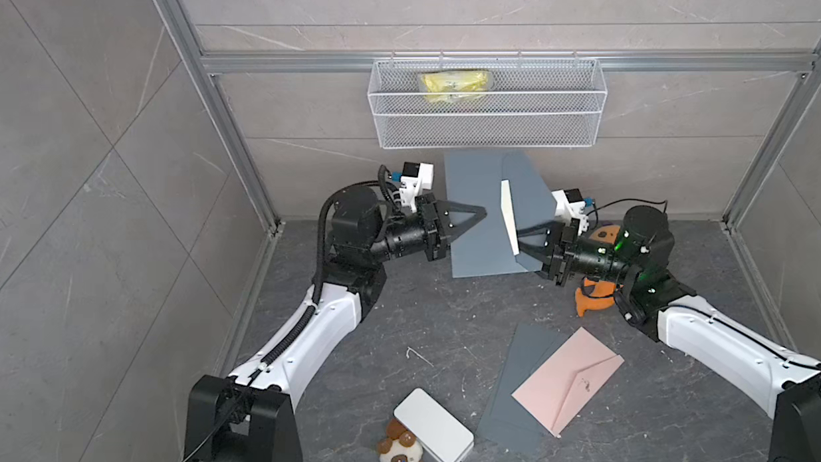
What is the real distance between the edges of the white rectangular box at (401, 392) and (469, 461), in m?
0.169
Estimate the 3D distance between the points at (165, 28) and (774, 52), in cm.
113.6
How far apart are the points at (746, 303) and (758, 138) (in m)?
0.373
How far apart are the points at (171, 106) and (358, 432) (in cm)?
68.3
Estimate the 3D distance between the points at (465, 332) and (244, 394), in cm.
58.5
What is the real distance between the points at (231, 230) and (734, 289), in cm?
115.2
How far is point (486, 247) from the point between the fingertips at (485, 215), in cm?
5.7
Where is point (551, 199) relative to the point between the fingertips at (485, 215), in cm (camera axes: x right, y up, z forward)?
10.2, 2.5, 1.4
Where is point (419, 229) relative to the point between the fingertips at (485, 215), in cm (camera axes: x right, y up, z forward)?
-9.4, -2.5, -4.9
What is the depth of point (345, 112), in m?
1.037
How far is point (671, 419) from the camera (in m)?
0.907
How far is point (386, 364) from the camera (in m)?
0.976
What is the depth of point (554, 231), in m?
0.699
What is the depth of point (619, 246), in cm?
65.5
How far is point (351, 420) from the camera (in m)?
0.907
